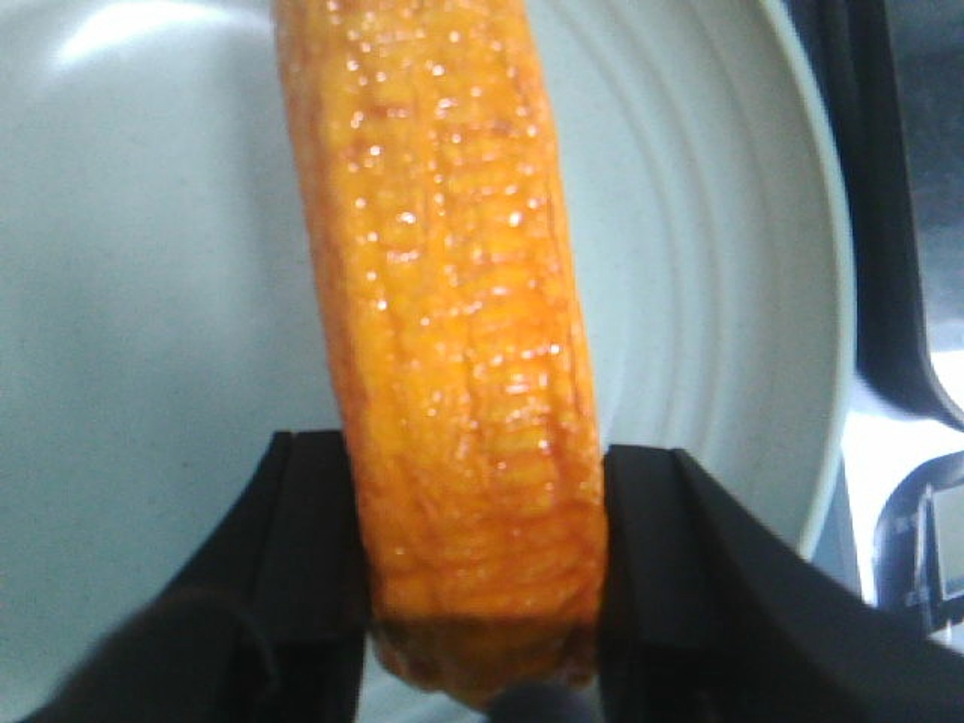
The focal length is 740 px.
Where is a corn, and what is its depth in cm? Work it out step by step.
Pixel: (419, 121)
Endpoints: (328, 361), (581, 319)
Span in the image = √((581 − 328)² + (361 − 319)²) = 256 px
Real span ≈ 3.3 cm
Distance = focal length × real span / span in the image = 740 × 3.3 / 256 = 9.5 cm
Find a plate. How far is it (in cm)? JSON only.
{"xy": [158, 320], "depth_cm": 12.2}
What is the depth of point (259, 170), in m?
0.126
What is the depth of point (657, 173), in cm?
13.9
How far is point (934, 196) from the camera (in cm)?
12.1
